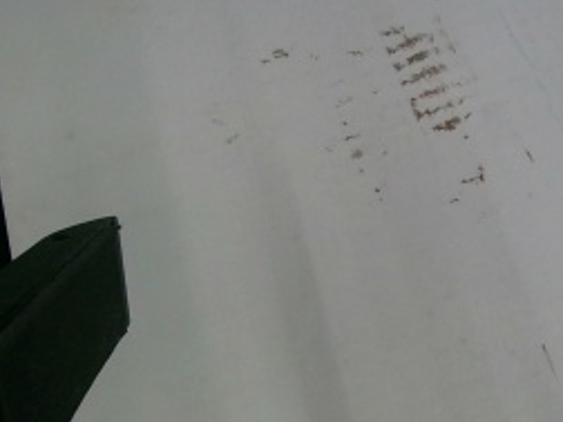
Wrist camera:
Depth to the surface at (141, 85), please. Report lengths in centimeters. Round it. Around 27cm.
Distance of the surface at (345, 36) from the lens (centimeters)? Round it. Roughly 28cm from the viewpoint.
What's the depth of the surface at (170, 211) in this frame (centimeters)? Round it. I'd say 25cm.
